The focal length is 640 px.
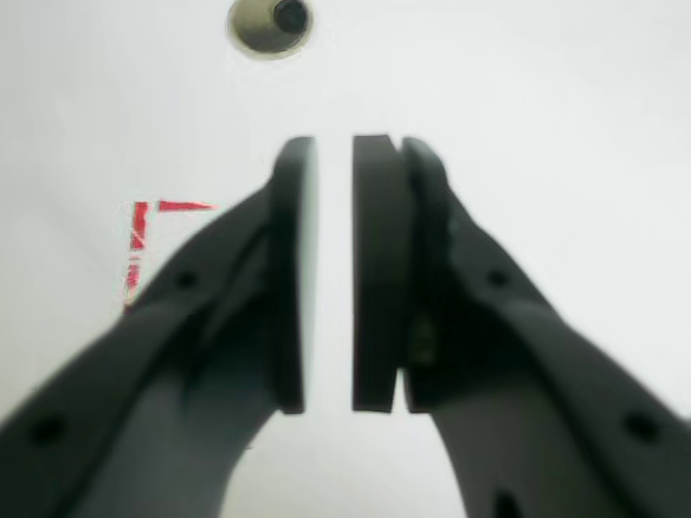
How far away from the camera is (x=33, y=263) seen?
43.4 cm

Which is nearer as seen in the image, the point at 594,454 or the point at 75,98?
the point at 594,454

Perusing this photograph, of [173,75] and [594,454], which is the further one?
[173,75]

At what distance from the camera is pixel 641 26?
1.550 ft

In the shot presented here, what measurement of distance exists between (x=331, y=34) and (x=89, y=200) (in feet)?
0.71

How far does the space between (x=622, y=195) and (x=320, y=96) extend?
0.22 meters

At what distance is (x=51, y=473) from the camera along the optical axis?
5.9cm

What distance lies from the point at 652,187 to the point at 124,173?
0.36 m

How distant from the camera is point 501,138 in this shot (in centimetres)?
45.0

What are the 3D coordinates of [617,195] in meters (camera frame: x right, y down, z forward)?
(0.185, -0.043, 0.433)

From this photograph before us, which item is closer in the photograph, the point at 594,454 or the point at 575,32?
the point at 594,454

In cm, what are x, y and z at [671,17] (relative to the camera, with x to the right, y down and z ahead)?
(24.8, -18.4, 47.4)

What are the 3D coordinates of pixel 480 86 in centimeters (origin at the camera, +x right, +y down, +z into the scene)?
(9.9, -12.7, 46.3)

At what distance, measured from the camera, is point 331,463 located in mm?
395

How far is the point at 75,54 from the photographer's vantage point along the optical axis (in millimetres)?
487

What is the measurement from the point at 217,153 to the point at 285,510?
9.39 inches

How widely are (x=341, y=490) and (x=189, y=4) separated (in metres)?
0.38

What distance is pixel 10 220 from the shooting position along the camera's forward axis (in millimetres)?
444

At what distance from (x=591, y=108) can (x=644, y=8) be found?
0.333ft

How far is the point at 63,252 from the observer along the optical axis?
43.5 cm

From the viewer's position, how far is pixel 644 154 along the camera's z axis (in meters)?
0.44
